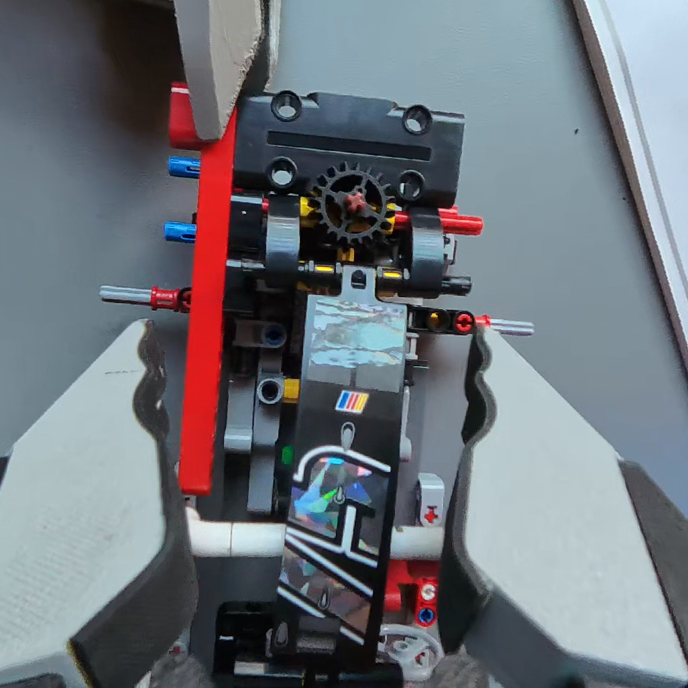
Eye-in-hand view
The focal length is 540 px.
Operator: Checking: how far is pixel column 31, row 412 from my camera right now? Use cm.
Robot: 17.0 centimetres
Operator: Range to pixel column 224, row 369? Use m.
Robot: 0.165 metres
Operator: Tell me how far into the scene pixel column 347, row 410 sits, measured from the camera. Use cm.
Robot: 12.0 centimetres
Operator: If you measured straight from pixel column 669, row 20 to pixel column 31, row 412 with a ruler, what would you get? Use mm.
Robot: 250 millimetres
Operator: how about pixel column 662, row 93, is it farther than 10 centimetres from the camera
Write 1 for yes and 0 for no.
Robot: 1
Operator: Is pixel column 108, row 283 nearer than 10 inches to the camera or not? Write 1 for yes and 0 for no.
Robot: 1
